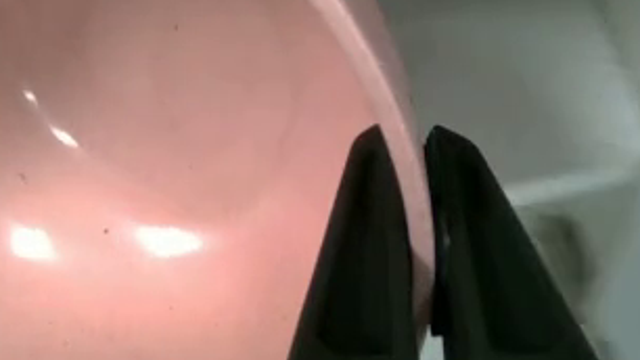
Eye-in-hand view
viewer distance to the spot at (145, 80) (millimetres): 159
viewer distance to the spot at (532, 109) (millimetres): 241
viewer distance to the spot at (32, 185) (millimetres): 173
